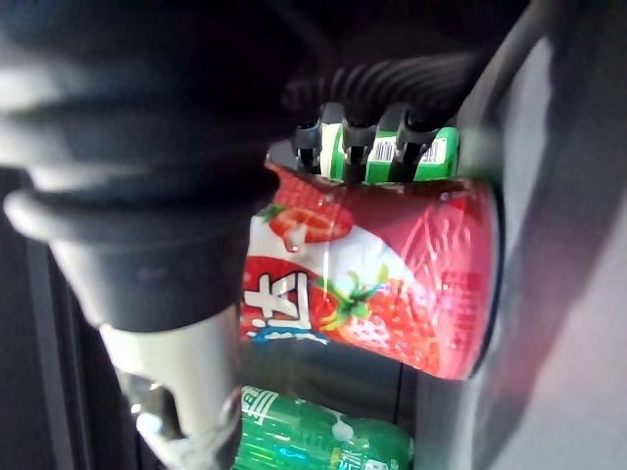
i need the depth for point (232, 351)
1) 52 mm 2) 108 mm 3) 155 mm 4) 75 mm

4)

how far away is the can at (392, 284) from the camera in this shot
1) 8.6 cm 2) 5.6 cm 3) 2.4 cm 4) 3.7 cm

1)

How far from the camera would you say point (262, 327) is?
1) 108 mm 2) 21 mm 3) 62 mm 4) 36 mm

1)

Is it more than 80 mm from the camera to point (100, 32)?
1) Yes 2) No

2)

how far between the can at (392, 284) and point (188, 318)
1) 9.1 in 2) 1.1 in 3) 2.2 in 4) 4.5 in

3)

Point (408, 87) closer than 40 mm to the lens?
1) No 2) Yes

1)

